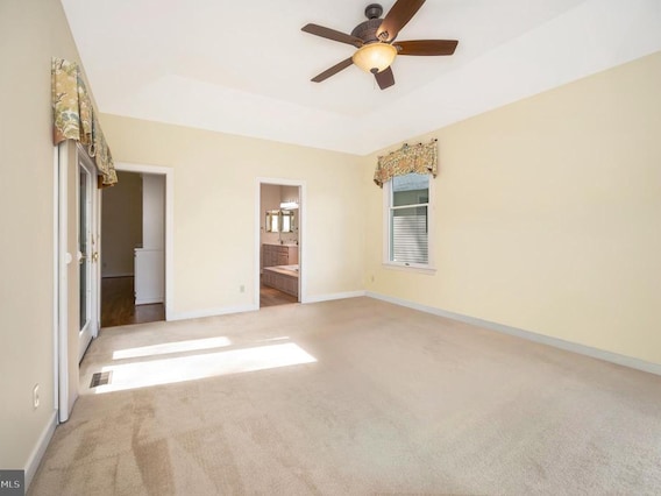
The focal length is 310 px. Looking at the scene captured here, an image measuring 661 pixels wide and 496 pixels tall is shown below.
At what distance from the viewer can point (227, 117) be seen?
4.46m

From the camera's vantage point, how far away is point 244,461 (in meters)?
1.57

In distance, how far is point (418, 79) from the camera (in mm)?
4273

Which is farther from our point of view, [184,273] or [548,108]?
[184,273]

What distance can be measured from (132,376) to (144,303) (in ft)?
10.1

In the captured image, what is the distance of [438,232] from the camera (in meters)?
4.63

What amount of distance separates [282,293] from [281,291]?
263 millimetres

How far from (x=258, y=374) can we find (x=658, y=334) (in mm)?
3422

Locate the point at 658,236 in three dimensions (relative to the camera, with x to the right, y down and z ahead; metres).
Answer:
(2.78, -0.09, 2.78)

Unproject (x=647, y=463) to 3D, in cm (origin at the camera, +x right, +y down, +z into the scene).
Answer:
(163, 111, 168)

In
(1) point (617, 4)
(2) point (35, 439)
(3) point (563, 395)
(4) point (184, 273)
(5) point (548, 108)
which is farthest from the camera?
(4) point (184, 273)

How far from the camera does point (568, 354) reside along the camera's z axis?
3.20 metres

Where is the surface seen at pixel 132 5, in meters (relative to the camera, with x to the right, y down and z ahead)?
(-1.59, -1.93, 2.40)

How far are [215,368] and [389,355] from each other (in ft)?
5.36

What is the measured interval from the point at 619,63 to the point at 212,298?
5197 millimetres

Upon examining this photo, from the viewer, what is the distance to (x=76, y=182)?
2.14m

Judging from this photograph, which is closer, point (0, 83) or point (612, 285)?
point (0, 83)

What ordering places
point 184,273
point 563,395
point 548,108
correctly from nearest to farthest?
point 563,395
point 548,108
point 184,273

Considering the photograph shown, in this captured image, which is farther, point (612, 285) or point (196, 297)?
point (196, 297)

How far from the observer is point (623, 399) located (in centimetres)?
234

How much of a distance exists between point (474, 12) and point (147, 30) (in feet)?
9.96

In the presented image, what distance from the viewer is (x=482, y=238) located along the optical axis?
4083mm

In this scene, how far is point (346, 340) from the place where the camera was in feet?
11.5
